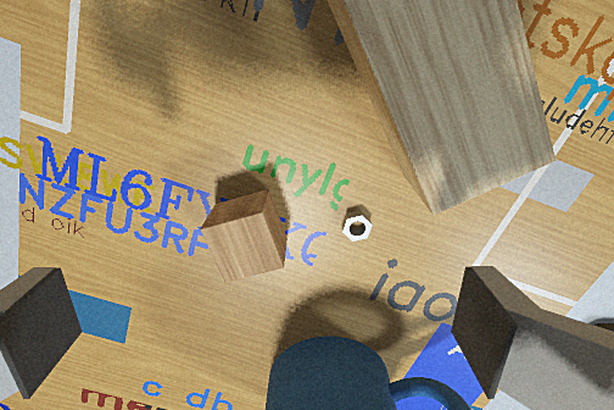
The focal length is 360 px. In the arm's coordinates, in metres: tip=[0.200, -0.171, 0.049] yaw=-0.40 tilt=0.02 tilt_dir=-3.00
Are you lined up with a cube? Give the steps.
Cube: pixel (245, 236)
Going straight down, the gripper lands at: (284, 188)
Error right in the image ≈ -0.015 m
Error up in the image ≈ -0.012 m
Image right, in the arm's axes = (cos(yaw), sin(yaw)) = (cos(-0.40), sin(-0.40)) = (0.921, -0.389)
Image up, in the arm's axes = (-sin(yaw), cos(yaw)) = (0.389, 0.921)
Move = error right × image right + error up × image up = -0.015 × (0.921, -0.389) + (-0.012) × (0.389, 0.921) = (-0.018, -0.005) m
Goal = tip + move = (0.200, -0.171) + (-0.018, -0.005) = (0.182, -0.176) m
Length of the move = √((-0.018)² + (-0.005)²) = 0.019 m
Lined up (within 0.02 m)? 0.019 < 0.02, so yes
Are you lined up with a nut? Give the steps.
Nut: pixel (359, 232)
Going straight down, the gripper lands at: (284, 188)
Error right in the image ≈ 0.038 m
Error up in the image ≈ -0.022 m
Image right, in the arm's axes = (cos(yaw), sin(yaw)) = (cos(-0.40), sin(-0.40)) = (0.921, -0.389)
Image up, in the arm's axes = (-sin(yaw), cos(yaw)) = (0.389, 0.921)
Move = error right × image right + error up × image up = 0.038 × (0.921, -0.389) + (-0.022) × (0.389, 0.921) = (0.026, -0.035) m
Goal = tip + move = (0.200, -0.171) + (0.026, -0.035) = (0.226, -0.206) m
Length of the move = √(0.026² + (-0.035)²) = 0.044 m
Lined up (within 0.02 m)? 0.044 ≥ 0.02, so no
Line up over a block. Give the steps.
Block: pixel (434, 39)
Going straight down, the gripper lands at: (284, 188)
Error right in the image ≈ 0.048 m
Error up in the image ≈ 0.063 m
Image right, in the arm's axes = (cos(yaw), sin(yaw)) = (cos(-0.40), sin(-0.40)) = (0.921, -0.389)
Image up, in the arm's axes = (-sin(yaw), cos(yaw)) = (0.389, 0.921)
Move = error right × image right + error up × image up = 0.048 × (0.921, -0.389) + 0.063 × (0.389, 0.921) = (0.069, 0.039) m
Goal = tip + move = (0.200, -0.171) + (0.069, 0.039) = (0.269, -0.132) m
Length of the move = √(0.069² + 0.039²) = 0.079 m
Lined up already (within 0.02 m)? 0.079 ≥ 0.02, so no
